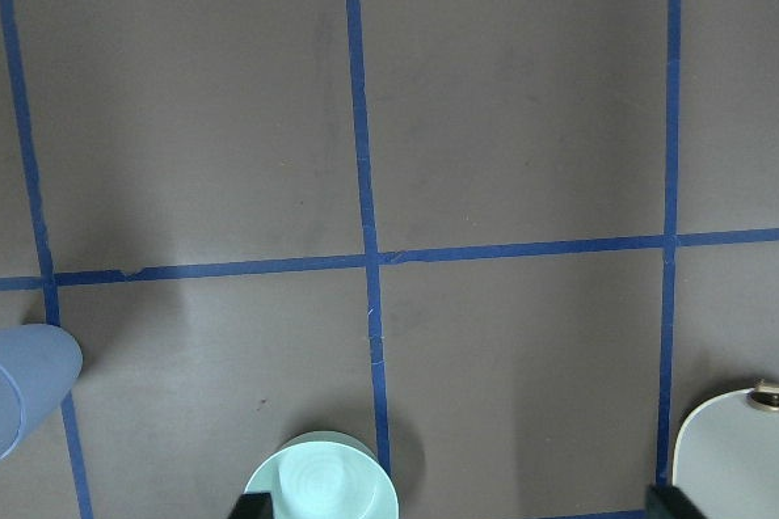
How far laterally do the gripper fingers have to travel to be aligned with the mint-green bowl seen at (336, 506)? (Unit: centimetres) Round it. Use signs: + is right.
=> -8
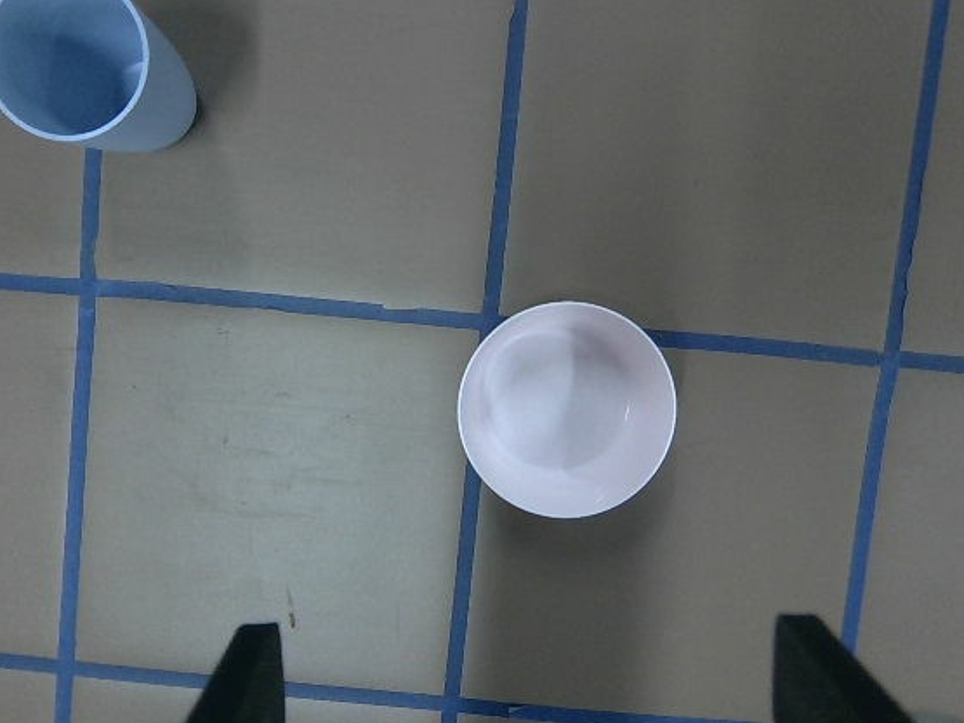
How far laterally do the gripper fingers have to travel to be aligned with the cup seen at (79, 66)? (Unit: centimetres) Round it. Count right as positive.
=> -22
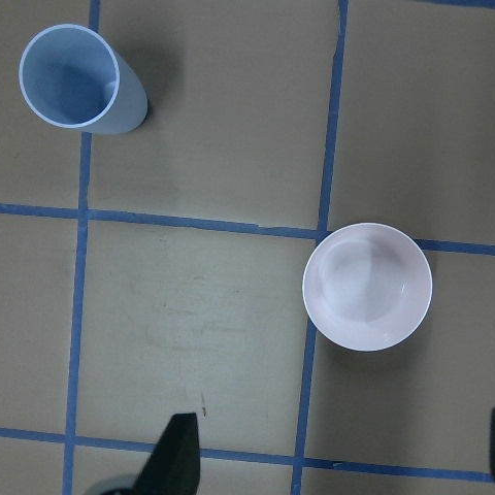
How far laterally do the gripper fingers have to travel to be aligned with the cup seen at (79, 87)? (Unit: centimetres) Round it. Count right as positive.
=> -22
